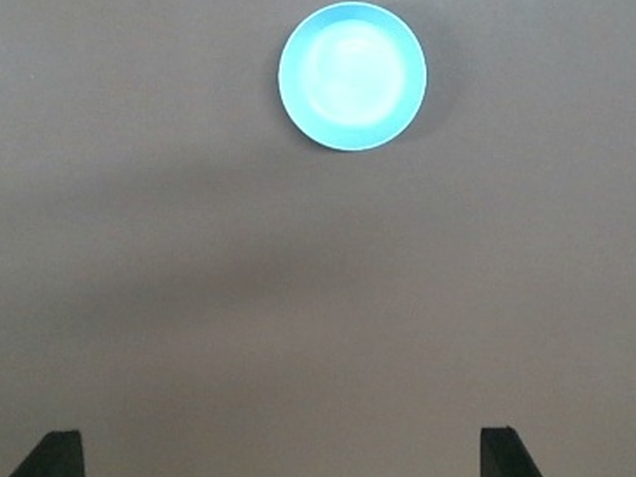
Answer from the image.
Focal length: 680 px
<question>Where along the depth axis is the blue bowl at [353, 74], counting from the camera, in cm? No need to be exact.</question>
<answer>58 centimeters</answer>
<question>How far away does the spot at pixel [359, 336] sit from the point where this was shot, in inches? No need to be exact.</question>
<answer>26 inches</answer>
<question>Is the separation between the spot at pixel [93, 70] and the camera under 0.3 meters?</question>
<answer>no</answer>
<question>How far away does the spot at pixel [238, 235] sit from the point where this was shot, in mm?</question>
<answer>629 millimeters</answer>
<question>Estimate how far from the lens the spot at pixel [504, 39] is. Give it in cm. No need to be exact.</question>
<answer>57 centimeters</answer>
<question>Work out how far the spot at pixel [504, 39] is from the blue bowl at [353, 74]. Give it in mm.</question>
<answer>132 millimeters</answer>
